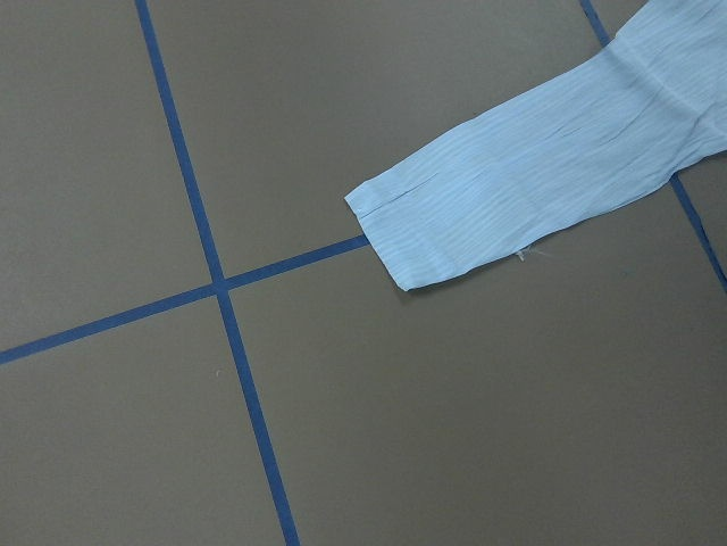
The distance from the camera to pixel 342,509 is 15.9 in.
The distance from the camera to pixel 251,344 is 16.9 in.
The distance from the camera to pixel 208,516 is 15.8 in.
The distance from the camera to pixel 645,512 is 15.8 in.
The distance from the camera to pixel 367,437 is 16.3 in.
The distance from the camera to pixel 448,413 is 16.5 in.
